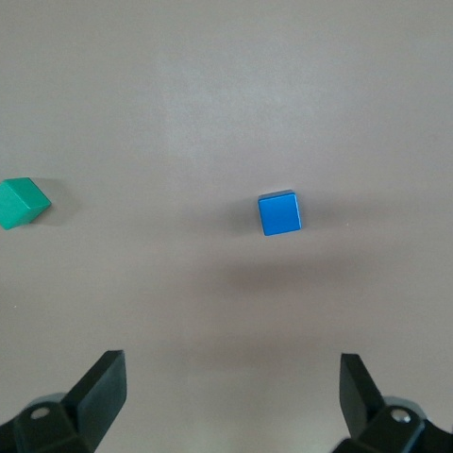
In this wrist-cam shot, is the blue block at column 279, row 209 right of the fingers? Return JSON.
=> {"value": true}
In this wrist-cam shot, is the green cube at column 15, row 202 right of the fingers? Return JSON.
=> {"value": false}
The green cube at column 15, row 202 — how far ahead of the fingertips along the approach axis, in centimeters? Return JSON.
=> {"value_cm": 32.0}
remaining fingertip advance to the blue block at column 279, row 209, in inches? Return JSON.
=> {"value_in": 12.5}
